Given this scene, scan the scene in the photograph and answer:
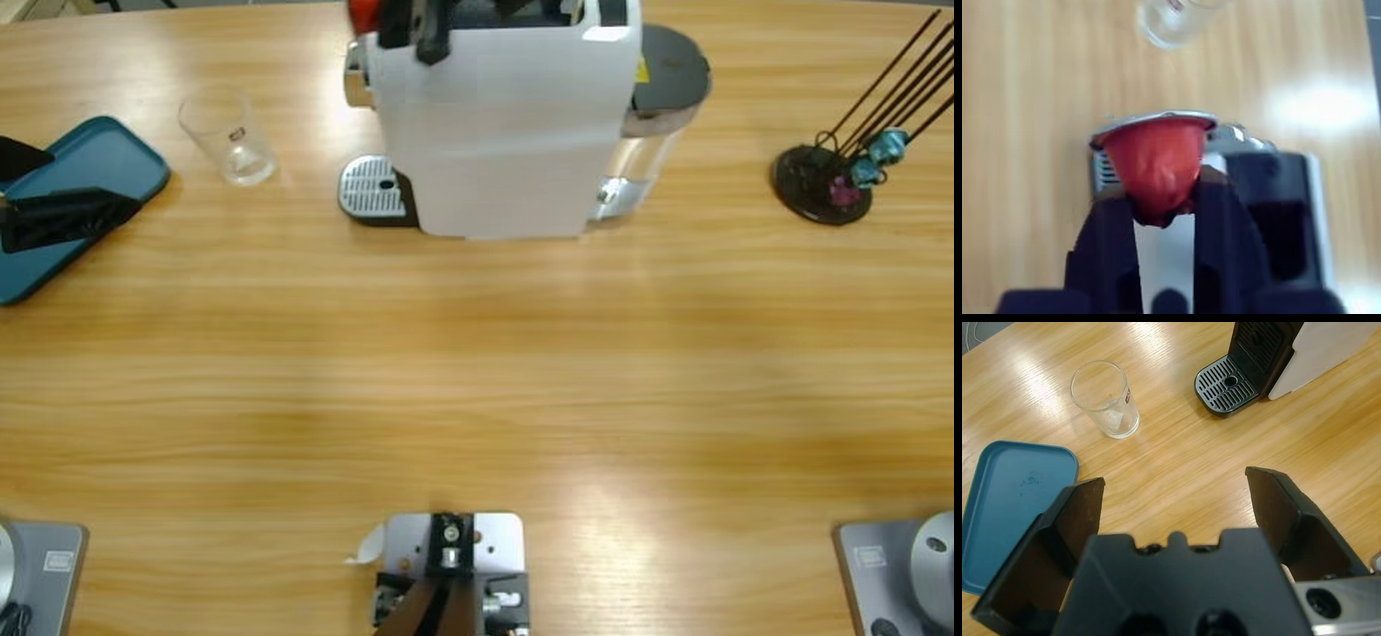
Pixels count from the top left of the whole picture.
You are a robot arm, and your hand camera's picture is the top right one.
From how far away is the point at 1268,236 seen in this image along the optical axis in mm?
171

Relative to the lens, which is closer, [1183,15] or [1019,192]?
[1019,192]

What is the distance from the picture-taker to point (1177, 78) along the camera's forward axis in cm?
42.5

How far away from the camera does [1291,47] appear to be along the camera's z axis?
50.3 cm

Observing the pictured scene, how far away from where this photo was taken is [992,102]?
34.3 cm

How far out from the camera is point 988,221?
1.045ft

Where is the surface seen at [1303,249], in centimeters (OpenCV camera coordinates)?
(6.1, 4.3, 17.7)

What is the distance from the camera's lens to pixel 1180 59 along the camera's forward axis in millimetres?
432

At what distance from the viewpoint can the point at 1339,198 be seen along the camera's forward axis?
48.4cm

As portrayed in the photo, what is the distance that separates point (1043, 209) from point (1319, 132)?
34.5 cm

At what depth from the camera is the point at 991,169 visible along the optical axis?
330mm

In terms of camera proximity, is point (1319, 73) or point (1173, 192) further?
point (1319, 73)

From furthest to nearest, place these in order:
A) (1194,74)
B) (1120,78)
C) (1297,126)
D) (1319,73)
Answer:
(1319,73) → (1297,126) → (1194,74) → (1120,78)

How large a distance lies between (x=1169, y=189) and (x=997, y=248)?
26.2 centimetres

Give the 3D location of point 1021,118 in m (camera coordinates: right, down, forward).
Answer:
(-0.134, -0.035, 0.350)

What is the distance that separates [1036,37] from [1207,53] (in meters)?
0.182

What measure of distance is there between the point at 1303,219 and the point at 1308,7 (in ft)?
1.412
